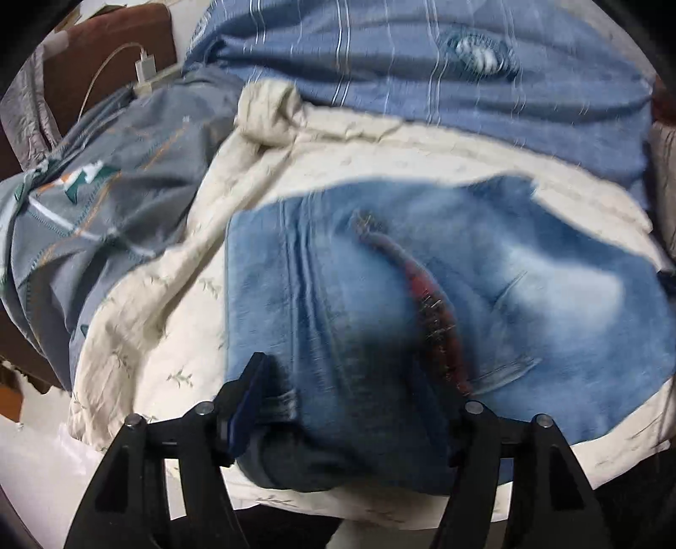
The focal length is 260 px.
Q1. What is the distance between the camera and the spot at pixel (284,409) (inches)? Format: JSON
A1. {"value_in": 3.8}

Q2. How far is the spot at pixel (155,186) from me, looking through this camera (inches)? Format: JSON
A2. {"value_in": 8.1}

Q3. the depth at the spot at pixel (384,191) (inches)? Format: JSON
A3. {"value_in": 6.4}

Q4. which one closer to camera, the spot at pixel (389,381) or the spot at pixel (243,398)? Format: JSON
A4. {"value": "spot at pixel (243,398)"}

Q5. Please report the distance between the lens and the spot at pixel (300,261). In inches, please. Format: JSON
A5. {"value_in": 5.3}

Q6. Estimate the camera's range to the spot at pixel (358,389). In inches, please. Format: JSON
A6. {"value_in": 4.1}

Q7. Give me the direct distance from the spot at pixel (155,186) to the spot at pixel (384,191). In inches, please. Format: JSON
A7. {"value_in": 9.0}

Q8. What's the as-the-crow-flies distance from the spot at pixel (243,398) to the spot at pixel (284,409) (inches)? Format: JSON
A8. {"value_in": 1.0}

